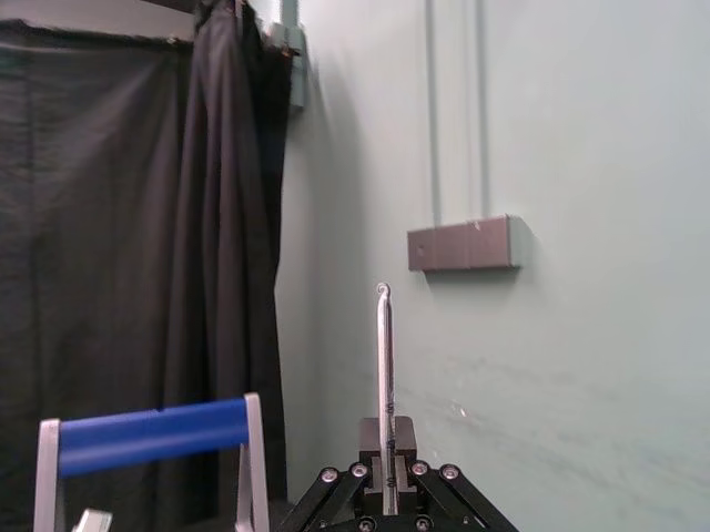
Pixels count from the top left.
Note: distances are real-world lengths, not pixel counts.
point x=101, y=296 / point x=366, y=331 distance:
0.75 m
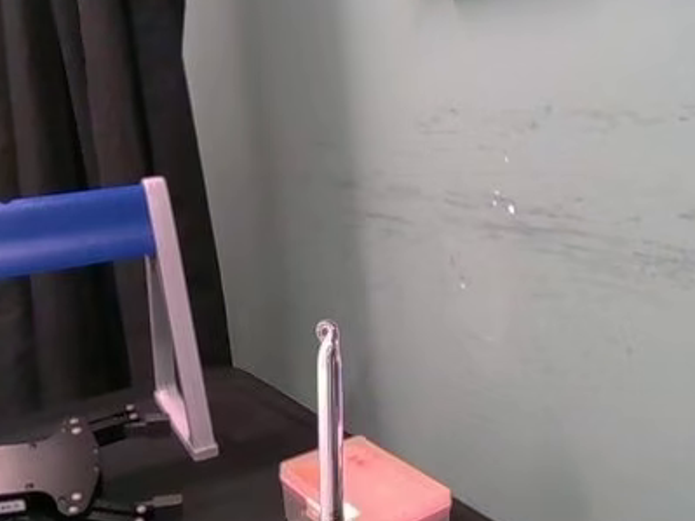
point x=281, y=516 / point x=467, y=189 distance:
0.49 m
